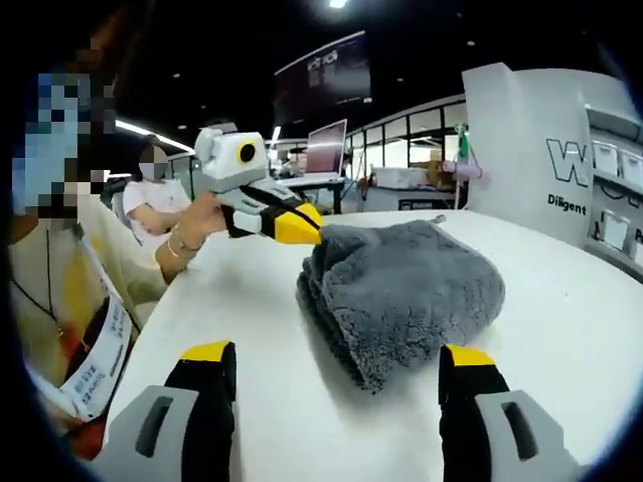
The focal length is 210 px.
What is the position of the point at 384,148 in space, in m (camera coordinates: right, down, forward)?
(1.567, -2.357, 4.856)

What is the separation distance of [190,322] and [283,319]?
4.32 inches

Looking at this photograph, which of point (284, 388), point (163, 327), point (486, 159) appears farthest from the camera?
point (486, 159)

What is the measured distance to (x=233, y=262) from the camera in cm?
36.7

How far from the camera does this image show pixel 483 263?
16.3 cm

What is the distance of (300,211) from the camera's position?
0.727 ft

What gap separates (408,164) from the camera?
13.785 feet

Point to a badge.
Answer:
[95, 356]

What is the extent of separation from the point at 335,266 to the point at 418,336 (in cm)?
9.1

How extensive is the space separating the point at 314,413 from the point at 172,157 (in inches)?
328.65

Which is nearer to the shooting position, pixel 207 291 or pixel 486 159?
pixel 207 291

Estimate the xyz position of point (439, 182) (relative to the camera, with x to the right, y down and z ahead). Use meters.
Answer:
(1.506, -0.773, 2.381)

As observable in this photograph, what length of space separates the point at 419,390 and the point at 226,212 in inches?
10.08

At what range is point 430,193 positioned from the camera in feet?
7.21

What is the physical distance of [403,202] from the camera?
7.124ft

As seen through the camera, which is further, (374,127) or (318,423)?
(374,127)

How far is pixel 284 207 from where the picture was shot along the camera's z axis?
0.23m

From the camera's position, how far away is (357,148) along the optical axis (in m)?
6.04
